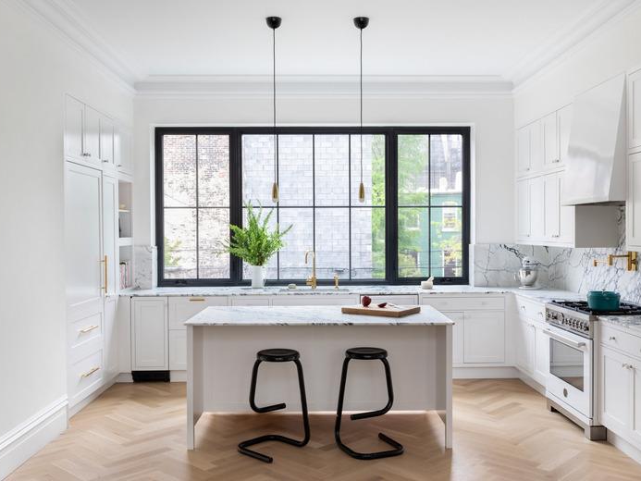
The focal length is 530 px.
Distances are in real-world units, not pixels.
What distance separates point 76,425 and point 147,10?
3291mm

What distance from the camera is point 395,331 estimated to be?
4.04 meters

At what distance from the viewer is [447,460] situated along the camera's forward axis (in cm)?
354

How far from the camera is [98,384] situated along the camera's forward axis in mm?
4917

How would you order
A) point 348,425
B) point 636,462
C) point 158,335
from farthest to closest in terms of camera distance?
point 158,335 → point 348,425 → point 636,462

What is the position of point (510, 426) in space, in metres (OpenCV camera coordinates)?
(1.49, 1.46, 4.14)

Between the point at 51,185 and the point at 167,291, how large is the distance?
1.91m

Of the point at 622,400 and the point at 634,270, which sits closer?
the point at 622,400

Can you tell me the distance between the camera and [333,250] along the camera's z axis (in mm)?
6127

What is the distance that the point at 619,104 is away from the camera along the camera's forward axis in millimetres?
3817

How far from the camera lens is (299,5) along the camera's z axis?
13.1ft

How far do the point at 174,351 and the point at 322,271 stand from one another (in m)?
1.83

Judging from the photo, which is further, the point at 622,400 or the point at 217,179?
the point at 217,179

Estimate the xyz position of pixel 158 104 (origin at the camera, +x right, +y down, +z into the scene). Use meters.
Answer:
(-1.80, -1.52, 5.96)

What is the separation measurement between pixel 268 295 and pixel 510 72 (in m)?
3.47

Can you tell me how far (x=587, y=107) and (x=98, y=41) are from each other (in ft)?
13.6

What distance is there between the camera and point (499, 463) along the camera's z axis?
3473 mm

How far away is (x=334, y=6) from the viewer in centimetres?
403

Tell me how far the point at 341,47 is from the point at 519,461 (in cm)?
370

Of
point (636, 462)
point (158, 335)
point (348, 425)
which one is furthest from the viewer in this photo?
point (158, 335)

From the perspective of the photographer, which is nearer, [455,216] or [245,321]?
[245,321]

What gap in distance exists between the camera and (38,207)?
3806 mm

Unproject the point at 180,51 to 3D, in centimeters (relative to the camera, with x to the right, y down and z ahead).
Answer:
(-130, -177, 501)
